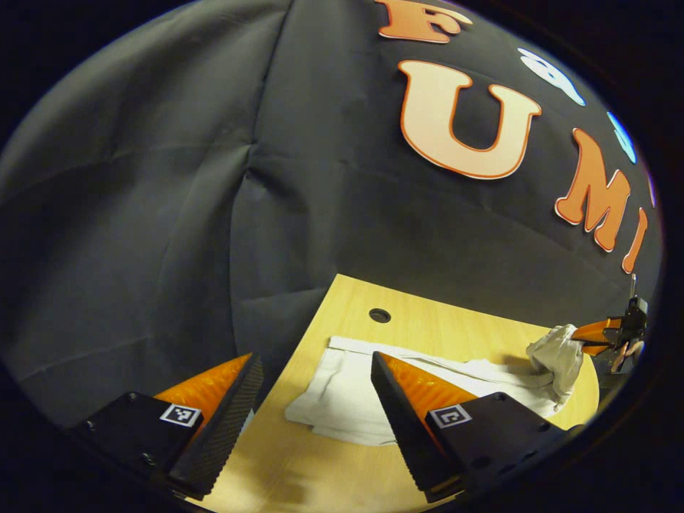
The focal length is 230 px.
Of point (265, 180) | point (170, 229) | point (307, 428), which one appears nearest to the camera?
point (307, 428)

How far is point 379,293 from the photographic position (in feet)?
2.083

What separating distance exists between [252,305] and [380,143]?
544 mm

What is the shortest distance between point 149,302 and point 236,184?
318 millimetres

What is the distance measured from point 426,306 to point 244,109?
710 millimetres

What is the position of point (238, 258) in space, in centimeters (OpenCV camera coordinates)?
(-23.2, 0.5, 48.0)

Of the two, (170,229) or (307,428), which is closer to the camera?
(307,428)

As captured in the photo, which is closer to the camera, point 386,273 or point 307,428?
point 307,428

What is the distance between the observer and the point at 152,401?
2.05 inches

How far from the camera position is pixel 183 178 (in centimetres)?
30.8

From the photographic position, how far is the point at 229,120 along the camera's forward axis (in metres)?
0.325

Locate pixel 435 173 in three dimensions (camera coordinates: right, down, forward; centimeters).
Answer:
(21.8, -21.3, 46.7)

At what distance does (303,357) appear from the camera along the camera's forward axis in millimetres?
377

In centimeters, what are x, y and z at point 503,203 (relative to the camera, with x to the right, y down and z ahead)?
(38.6, -14.0, 43.3)

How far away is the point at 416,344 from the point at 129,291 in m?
0.591

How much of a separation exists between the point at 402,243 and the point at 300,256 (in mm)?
266

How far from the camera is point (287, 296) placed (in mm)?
601

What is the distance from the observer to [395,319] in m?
0.544

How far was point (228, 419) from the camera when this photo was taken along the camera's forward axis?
6.7cm

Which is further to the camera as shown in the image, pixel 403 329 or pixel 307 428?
pixel 403 329

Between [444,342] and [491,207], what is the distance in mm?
382

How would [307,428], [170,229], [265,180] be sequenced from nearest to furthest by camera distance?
[307,428]
[170,229]
[265,180]

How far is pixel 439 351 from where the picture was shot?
17.91 inches
